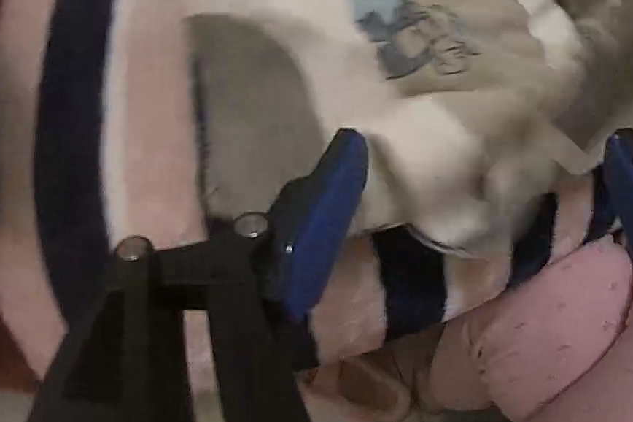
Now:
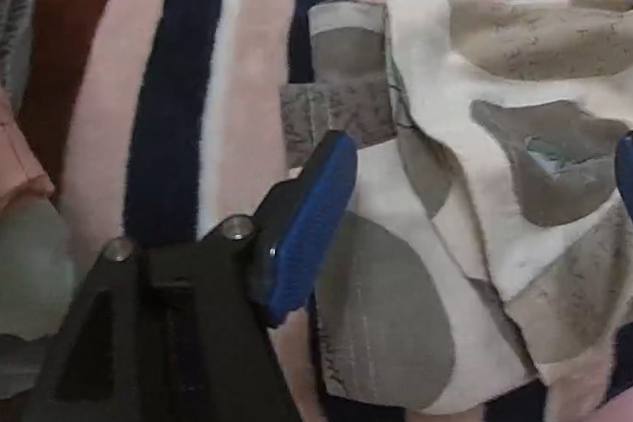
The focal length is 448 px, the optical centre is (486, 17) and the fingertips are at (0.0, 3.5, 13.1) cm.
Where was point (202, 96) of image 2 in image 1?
out of view
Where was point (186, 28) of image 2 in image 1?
out of view
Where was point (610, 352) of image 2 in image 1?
[509, 221]
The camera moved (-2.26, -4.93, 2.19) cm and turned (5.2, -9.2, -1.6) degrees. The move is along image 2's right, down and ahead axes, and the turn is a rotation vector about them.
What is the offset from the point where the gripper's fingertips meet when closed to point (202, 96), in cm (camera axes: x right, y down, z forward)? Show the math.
In image 1: out of view, so can't triangulate
Depth: about 16.3 cm
Right of the camera: about -12.3 cm
Down from the camera: about 3.4 cm
From the fingertips = (right, down, depth) - fingertips = (-12.3, 3.4, 16.3) - (0.0, 3.5, 13.1) = (-12.3, -0.1, 3.2) cm
If I closed now, would that point be between the fingertips? no
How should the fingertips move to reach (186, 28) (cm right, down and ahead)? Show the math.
In image 1: out of view, so can't triangulate
Depth: about 17.7 cm
Right of the camera: about -14.2 cm
Down from the camera: about 0.5 cm
From the fingertips = (right, down, depth) - fingertips = (-14.2, 0.5, 17.7) - (0.0, 3.5, 13.1) = (-14.2, -3.0, 4.6) cm
If I closed now, would that point be between the fingertips? no
